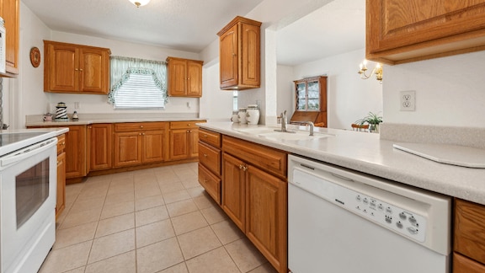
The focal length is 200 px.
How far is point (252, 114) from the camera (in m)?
2.46
